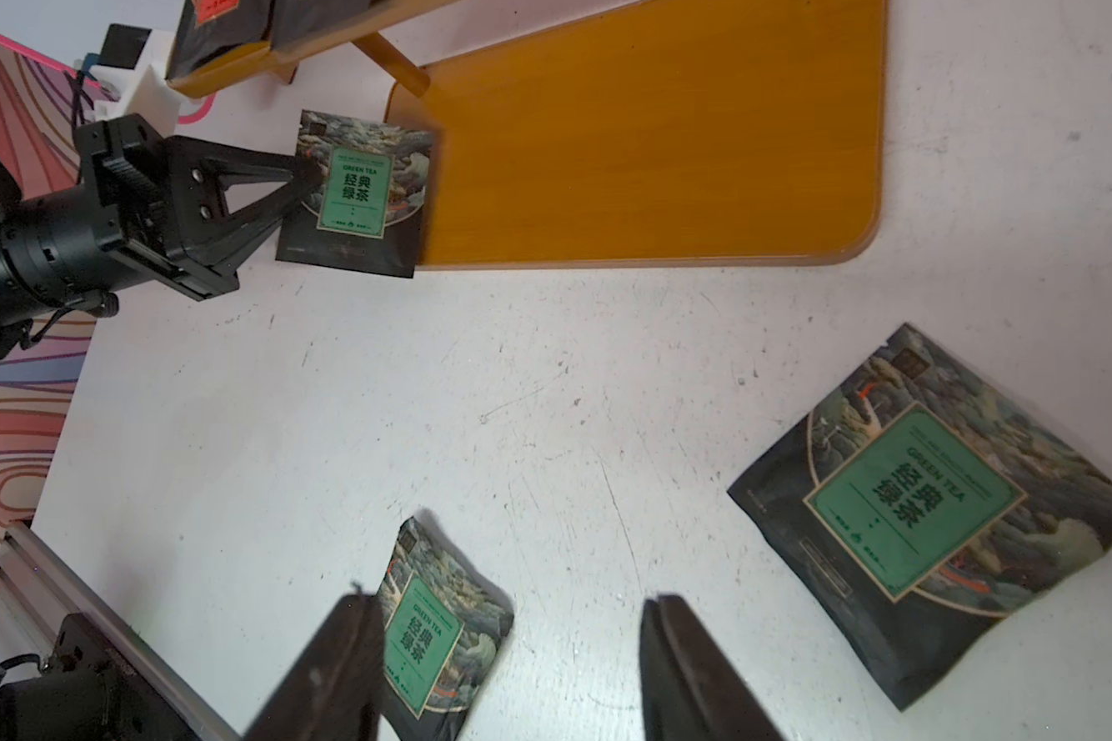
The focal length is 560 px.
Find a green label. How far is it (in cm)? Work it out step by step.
Pixel: (911, 499)
Endpoints: (850, 552), (970, 449)
Size in the image = sqrt((970 - 850)**2 + (552 - 449)**2) = 158 px
Real size ~ 5.0 cm
Distance from the camera = focal length * real size / size in the image = 560 * 5.0 / 158 = 17.7 cm
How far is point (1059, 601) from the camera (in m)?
0.166
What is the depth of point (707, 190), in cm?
25.0
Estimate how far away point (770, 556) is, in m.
0.209
